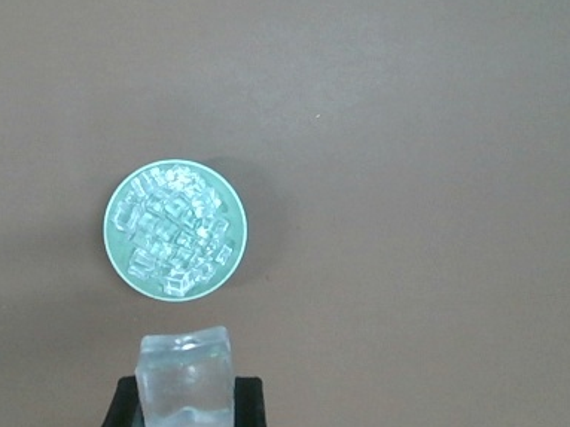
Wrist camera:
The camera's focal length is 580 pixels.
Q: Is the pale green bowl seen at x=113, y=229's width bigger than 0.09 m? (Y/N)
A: Y
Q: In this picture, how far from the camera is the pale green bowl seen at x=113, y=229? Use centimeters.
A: 55.0 cm
